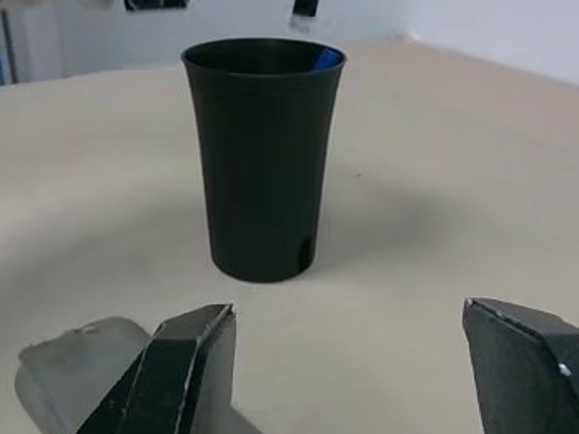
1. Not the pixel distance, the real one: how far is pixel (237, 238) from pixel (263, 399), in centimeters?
9.7 centimeters.
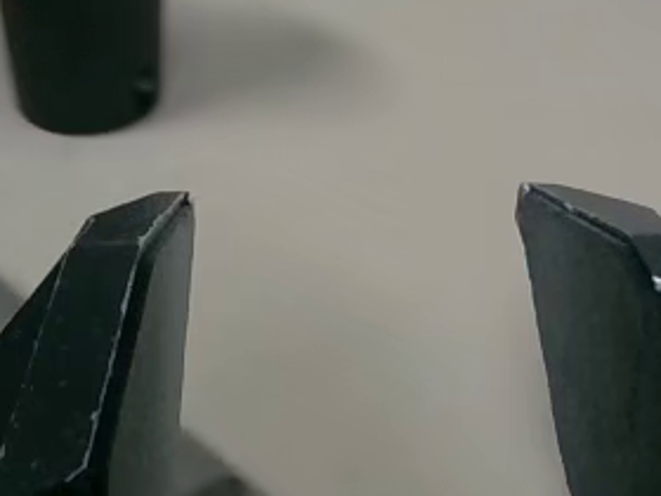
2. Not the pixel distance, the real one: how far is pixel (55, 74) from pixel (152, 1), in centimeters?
4.3 centimeters.
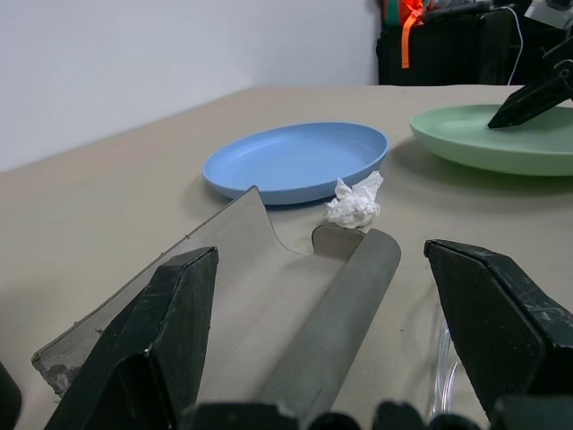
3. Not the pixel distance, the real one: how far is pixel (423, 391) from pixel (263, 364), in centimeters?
7.0 centimeters.
